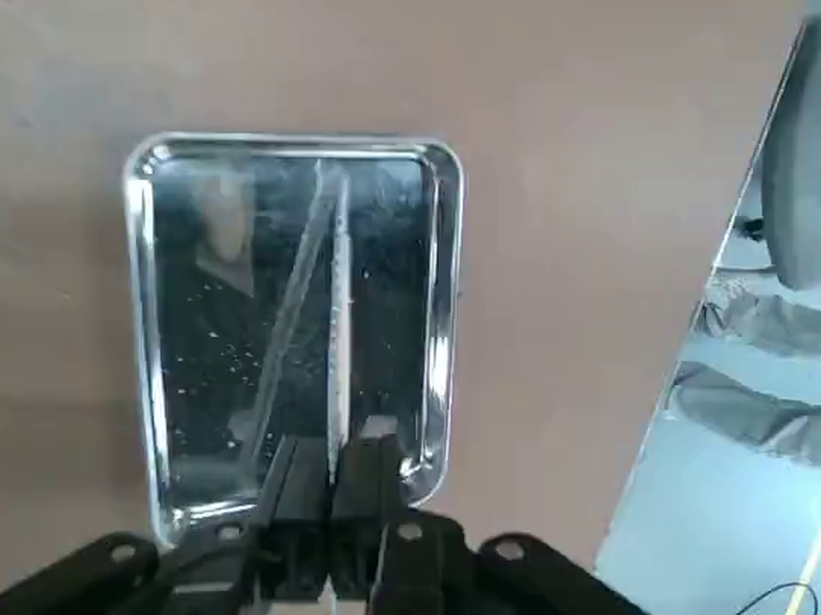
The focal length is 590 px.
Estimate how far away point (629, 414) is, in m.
0.520
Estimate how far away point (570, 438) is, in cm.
50.1
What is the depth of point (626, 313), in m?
0.489
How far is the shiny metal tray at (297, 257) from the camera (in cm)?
39.6
